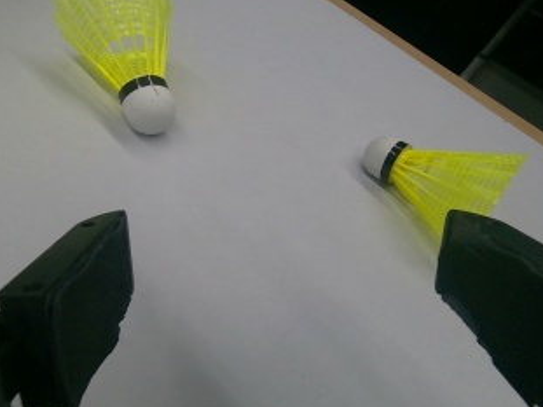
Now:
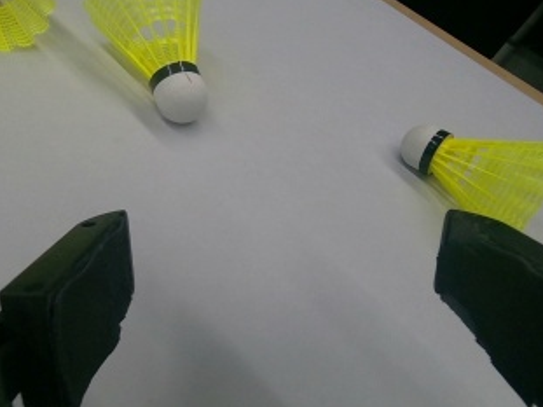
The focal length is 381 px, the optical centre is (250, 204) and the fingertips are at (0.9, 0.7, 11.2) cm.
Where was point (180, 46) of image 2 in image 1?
[149, 60]
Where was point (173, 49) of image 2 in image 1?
[142, 63]
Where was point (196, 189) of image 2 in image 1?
[164, 198]
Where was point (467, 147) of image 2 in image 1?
[423, 158]
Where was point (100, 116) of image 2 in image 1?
[70, 127]
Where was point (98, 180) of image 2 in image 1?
[68, 190]
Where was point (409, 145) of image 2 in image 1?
[371, 156]
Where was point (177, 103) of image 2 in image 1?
[145, 115]
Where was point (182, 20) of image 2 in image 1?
[150, 35]
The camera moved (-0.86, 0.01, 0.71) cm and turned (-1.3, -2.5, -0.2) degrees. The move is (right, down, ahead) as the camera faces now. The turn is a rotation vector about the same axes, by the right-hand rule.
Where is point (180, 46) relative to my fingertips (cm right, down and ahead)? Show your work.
Same point in image 1: (149, 60)
Lens distortion: small
Without the rotation = (149, 60) rotated by (1.3, 2.5, 0.2) degrees = (166, 51)
Disparity in x = 166 − 180 = -14 px
Pixels from centre = 166 − 250 = -84 px
Depth = (focal length × move right − pixels from centre × move ahead) / disparity = (381 × (-0.86) − (-84) × 0.71) / (-14) = (-327.66 − (-59.64)) / (-14) = -268.02 / (-14) = 19.1 cm
Right of the camera = (x − centre x) × depth / focal length = (180 − 250) × 19.1 / 381 = -3.5 cm
Down from the camera = (y − centre y) × depth / focal length = (46 − 204) × 19.1 / 381 = -7.9 cm
Offset = (right, down, depth) − fingertips = (-3.5, -7.9, 19.1) − (0.9, 0.7, 11.2) = (-4.4, -8.6, 7.9) cm
Between the fingers? no
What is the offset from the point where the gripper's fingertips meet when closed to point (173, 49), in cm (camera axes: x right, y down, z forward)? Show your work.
Same point in image 1: (142, 63)
Lens distortion: small
Without the rotation = (142, 63) rotated by (1.3, 2.5, 0.2) degrees = (159, 54)
Disparity in x = 159 − 173 = -14 px
Pixels from centre = 159 − 250 = -91 px
Depth = (focal length × move right − pixels from centre × move ahead) / disparity = (381 × (-0.86) − (-91) × 0.71) / (-14) = (-327.66 − (-64.61)) / (-14) = -263.05 / (-14) = 18.8 cm
Right of the camera = (x − centre x) × depth / focal length = (173 − 250) × 18.8 / 381 = -3.8 cm
Down from the camera = (y − centre y) × depth / focal length = (49 − 204) × 18.8 / 381 = -7.6 cm
Offset = (right, down, depth) − fingertips = (-3.8, -7.6, 18.8) − (0.9, 0.7, 11.2) = (-4.7, -8.3, 7.6) cm
Between the fingers? no
